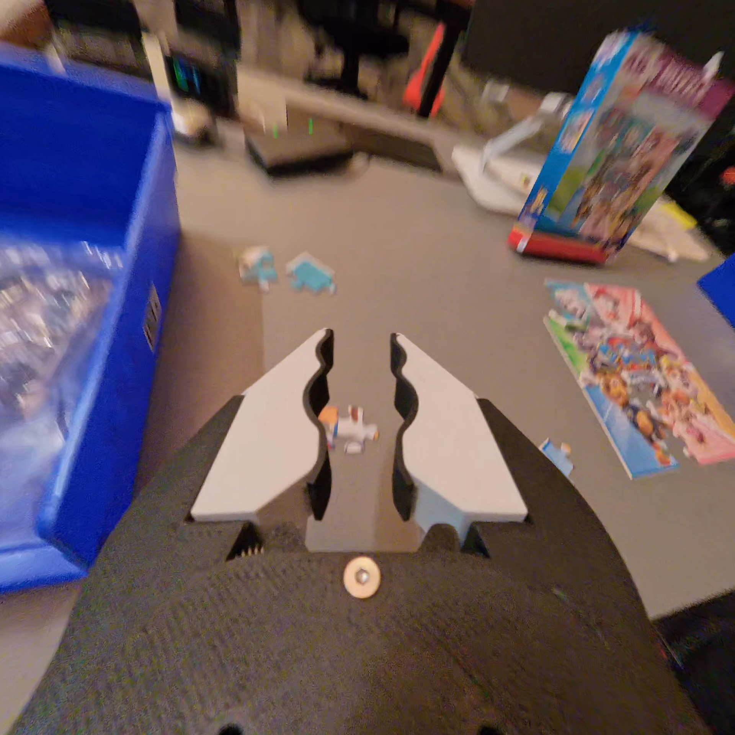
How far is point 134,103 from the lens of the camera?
216 millimetres

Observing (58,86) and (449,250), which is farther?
(449,250)

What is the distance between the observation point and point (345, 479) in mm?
224

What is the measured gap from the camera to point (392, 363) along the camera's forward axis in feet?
0.46

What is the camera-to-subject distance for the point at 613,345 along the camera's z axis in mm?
404

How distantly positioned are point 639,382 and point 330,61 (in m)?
2.69

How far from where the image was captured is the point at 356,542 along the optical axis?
0.676ft

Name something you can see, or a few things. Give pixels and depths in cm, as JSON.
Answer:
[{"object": "grey tabletop", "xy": [417, 246], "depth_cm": 38.8}]

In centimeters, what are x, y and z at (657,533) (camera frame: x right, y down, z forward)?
(26.3, 15.0, 28.0)

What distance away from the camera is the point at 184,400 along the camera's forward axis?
218 millimetres

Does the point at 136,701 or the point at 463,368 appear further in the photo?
the point at 463,368

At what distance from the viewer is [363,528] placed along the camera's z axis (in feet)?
0.69

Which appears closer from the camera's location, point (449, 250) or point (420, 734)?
point (420, 734)

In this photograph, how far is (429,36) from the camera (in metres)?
3.20

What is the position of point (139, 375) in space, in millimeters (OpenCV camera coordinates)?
(-133, 5, 180)

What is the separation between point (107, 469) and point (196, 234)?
24.1 cm

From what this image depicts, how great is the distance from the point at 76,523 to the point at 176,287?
20.4 centimetres

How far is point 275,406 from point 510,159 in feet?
2.42
